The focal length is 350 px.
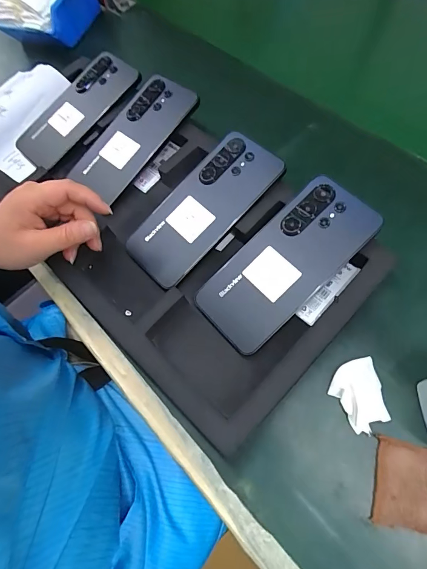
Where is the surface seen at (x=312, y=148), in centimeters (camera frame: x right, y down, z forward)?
(11.5, -15.9, 41.3)

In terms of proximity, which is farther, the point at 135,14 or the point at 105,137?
the point at 135,14

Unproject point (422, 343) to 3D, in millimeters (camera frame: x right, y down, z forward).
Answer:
(179, 50, 303)

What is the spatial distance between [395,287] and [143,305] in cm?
23.4

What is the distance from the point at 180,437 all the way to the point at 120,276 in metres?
0.163

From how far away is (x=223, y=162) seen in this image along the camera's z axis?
361mm

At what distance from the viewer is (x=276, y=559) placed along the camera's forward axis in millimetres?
257

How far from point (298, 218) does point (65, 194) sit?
0.205 metres

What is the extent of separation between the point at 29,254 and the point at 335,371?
0.286 meters

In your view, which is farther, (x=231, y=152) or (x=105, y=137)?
(x=105, y=137)

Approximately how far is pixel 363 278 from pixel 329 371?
84mm

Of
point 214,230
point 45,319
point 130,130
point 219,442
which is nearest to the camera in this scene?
point 219,442

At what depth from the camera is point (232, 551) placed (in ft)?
2.758

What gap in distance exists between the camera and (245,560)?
0.835 m

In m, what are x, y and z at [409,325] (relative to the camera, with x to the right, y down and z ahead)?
(0.172, 0.036, 0.310)

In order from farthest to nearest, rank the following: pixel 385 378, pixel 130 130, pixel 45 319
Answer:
1. pixel 45 319
2. pixel 130 130
3. pixel 385 378

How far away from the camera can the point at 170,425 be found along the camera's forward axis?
0.307m

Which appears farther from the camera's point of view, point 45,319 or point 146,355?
point 45,319

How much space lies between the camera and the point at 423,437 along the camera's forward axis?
274mm

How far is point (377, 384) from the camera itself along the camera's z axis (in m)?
0.290

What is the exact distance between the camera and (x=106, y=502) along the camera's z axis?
30.9 centimetres

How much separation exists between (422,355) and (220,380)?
0.565 ft

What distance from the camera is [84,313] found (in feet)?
1.179
